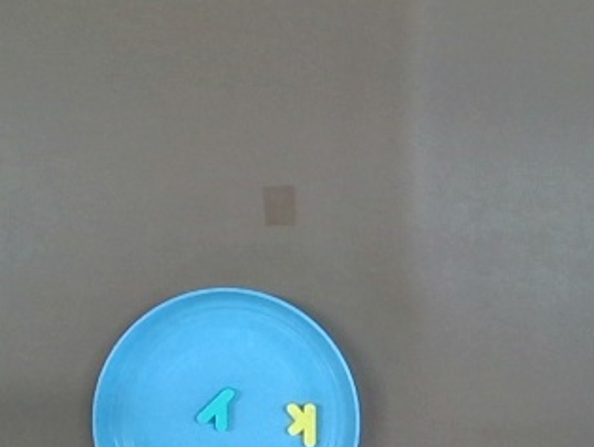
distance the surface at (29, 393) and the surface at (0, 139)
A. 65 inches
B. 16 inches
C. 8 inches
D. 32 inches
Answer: C. 8 inches
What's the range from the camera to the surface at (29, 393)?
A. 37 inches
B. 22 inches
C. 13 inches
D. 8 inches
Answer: B. 22 inches
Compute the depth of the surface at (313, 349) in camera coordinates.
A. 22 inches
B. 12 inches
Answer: A. 22 inches
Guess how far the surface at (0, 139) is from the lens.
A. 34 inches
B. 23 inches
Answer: B. 23 inches
